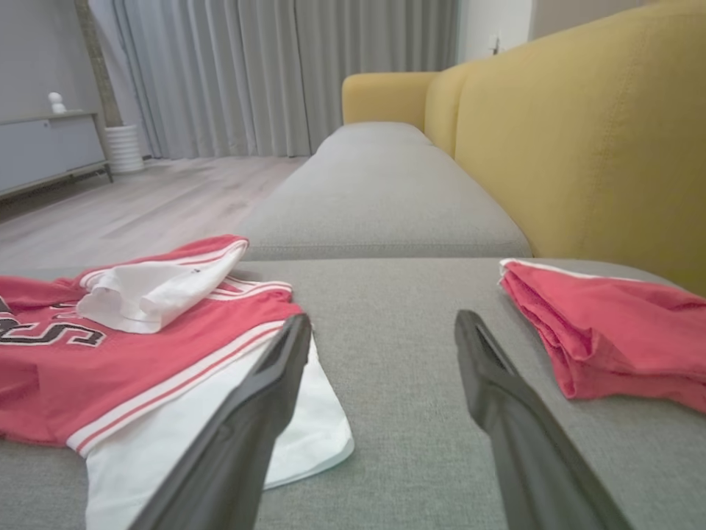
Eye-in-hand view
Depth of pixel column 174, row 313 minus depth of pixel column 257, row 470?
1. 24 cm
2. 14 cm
1
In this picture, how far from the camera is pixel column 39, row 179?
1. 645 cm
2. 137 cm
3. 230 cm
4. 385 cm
3
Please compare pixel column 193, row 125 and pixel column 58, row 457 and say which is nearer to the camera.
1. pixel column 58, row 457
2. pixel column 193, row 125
1
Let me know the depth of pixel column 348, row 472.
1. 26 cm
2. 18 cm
2
